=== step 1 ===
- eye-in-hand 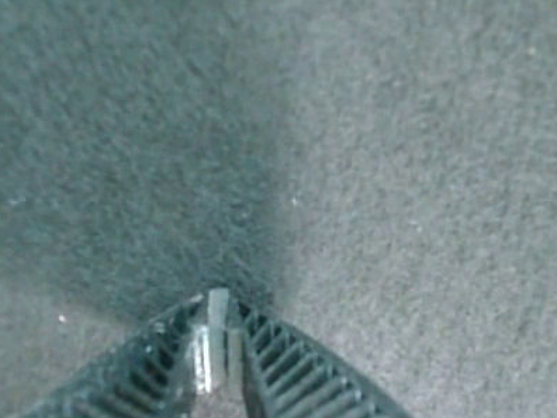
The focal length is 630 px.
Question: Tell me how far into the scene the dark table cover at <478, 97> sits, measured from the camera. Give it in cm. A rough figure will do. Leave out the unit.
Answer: 14

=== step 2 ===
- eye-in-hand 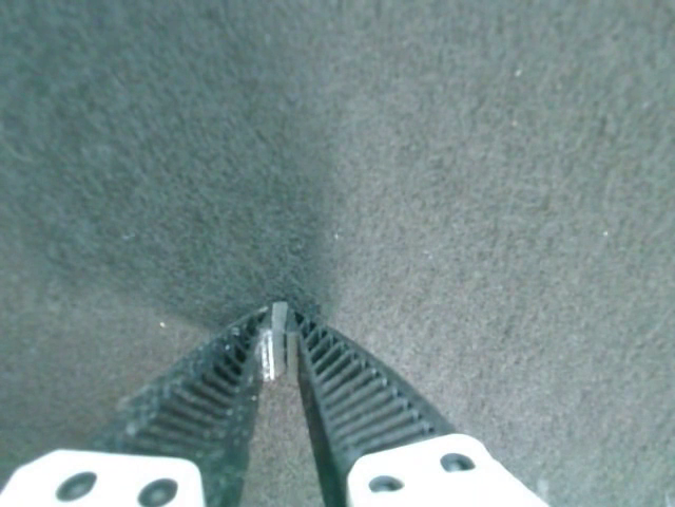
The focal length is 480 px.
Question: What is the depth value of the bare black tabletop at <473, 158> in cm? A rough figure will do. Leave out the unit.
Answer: 14

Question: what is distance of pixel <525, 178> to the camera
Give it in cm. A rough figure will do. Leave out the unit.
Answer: 14

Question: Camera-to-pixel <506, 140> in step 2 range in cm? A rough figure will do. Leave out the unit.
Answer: 14

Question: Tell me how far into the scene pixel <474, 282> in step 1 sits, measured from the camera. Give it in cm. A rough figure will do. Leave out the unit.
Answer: 15

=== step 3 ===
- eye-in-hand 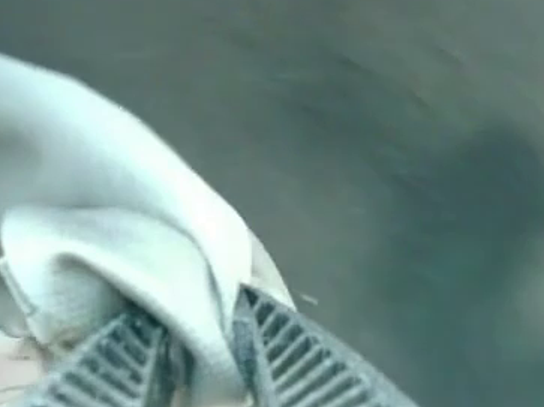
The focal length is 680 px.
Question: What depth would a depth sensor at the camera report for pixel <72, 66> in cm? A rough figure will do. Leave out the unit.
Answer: 38

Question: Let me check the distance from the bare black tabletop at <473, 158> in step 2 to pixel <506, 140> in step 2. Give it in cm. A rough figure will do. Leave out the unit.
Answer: 1

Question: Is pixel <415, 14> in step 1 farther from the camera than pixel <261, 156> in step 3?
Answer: No.

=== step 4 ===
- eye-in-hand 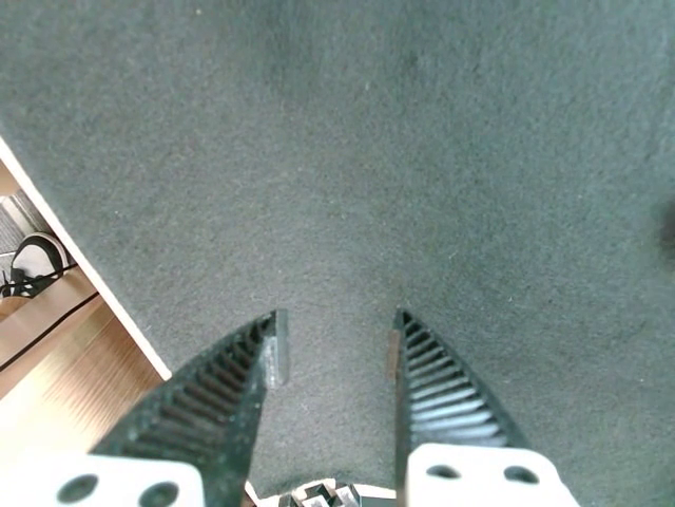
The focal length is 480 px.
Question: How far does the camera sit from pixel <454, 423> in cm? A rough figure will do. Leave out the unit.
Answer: 9

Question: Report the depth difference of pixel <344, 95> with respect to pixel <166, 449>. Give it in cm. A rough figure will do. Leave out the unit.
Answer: 11

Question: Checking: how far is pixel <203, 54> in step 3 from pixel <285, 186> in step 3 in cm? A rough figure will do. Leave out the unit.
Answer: 8

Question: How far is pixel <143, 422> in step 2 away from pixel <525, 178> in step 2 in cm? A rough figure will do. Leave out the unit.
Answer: 12

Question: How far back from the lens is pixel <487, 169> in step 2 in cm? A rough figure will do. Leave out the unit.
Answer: 14

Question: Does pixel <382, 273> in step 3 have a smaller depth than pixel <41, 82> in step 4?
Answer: No.

